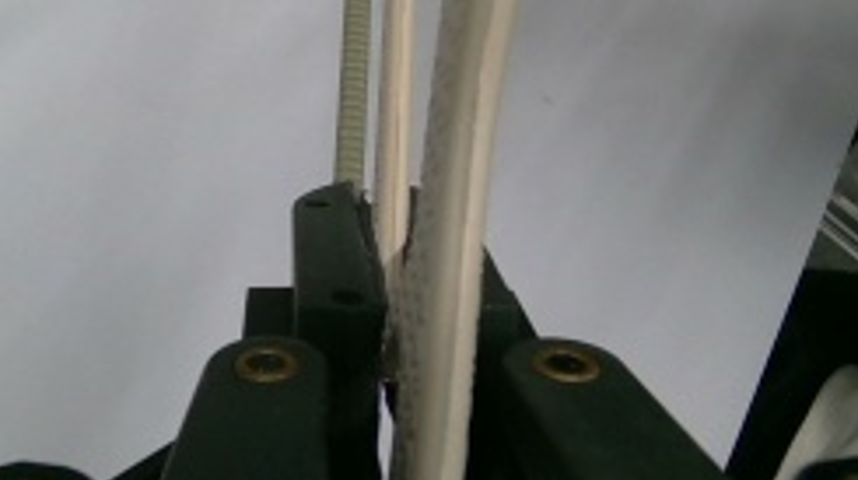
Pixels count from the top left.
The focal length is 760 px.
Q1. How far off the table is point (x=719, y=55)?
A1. It's 0.000 m up.

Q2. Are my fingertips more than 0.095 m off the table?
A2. yes

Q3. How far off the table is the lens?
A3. It's 0.211 m up.

